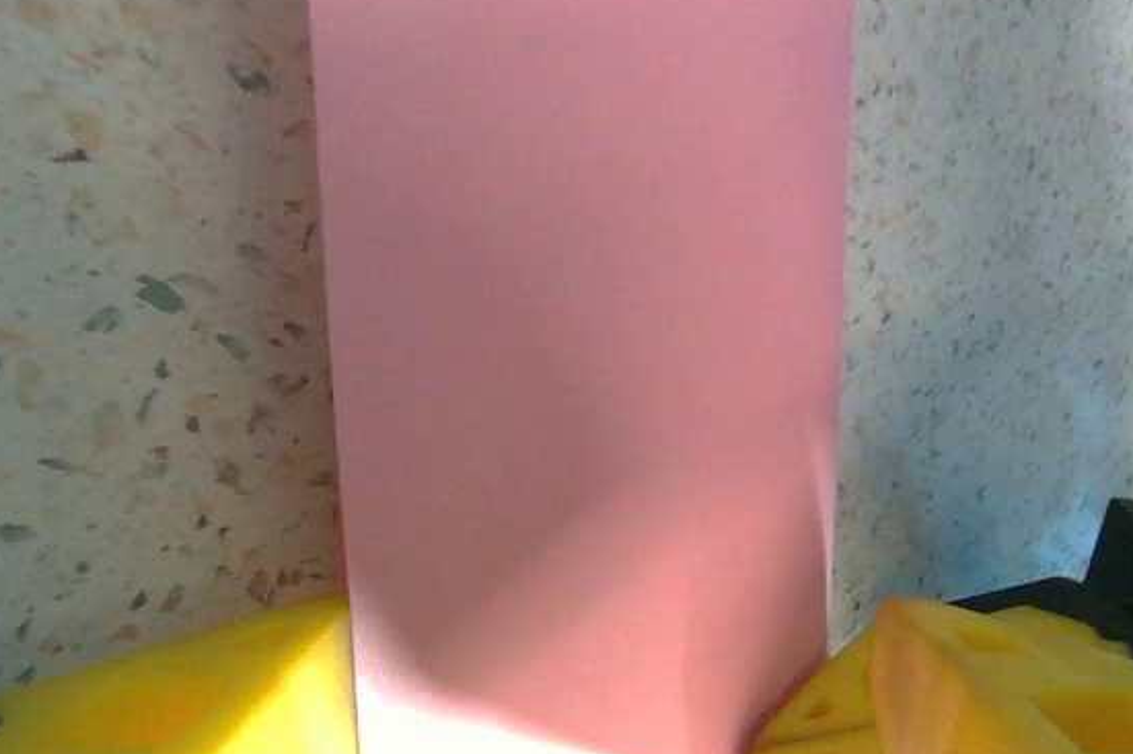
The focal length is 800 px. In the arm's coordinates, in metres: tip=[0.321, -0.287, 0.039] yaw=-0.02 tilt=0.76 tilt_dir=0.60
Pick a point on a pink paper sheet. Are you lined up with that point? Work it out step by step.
Pink paper sheet: pixel (582, 54)
Where the gripper would land if it went straight down: (535, 590)
Error right in the image ≈ 0.005 m
Error up in the image ≈ 0.071 m
Image right, in the arm's axes = (cos(yaw), sin(yaw)) = (cos(-0.02), sin(-0.02)) = (1.000, -0.020)
Image up, in the arm's axes = (-sin(yaw), cos(yaw)) = (0.020, 1.000)
Move = error right * image right + error up * image up = 0.005 * (1.000, -0.020) + 0.071 * (0.020, 1.000) = (0.006, 0.071) m
Goal = tip + move = (0.321, -0.287) + (0.006, 0.071) = (0.327, -0.216) m
Length of the move = sqrt(0.006^2 + 0.071^2) = 0.071 m
Lined up (within 0.02 m)? 0.071 >= 0.02, so no
